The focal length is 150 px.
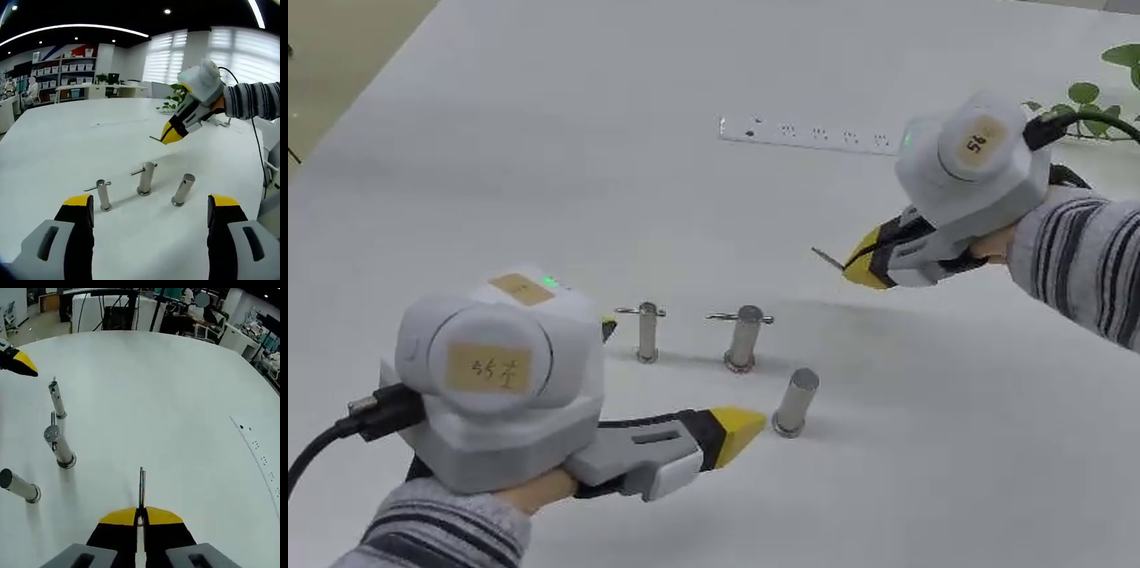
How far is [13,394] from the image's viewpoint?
0.230 metres

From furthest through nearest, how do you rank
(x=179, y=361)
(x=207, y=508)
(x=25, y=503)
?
(x=179, y=361) > (x=207, y=508) > (x=25, y=503)

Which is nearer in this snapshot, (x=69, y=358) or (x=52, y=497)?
(x=52, y=497)

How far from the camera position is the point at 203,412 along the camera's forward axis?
295 mm

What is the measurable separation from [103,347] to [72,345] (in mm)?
96

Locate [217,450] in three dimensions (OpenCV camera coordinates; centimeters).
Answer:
(13.9, 3.7, 24.6)

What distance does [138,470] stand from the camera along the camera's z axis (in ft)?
0.645

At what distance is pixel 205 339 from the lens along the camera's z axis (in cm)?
201.5

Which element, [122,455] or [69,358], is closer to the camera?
[122,455]

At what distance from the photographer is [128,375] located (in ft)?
1.031

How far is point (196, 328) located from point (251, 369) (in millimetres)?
1655

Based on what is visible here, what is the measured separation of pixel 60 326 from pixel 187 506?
3.474 m

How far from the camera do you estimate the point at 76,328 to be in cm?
148.0

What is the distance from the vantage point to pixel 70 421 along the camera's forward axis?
220 mm

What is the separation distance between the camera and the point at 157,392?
29.9 centimetres

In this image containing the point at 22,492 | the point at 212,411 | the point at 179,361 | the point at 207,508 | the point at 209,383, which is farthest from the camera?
the point at 179,361

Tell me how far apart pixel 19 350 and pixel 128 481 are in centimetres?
24.0

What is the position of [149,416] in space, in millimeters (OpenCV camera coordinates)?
(15, -19, 255)

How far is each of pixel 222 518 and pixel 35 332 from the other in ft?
11.808

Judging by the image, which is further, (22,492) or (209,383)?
(209,383)

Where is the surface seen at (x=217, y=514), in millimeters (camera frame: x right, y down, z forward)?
(115, 123, 178)

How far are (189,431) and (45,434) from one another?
21.9cm

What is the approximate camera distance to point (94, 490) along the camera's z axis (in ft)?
0.554
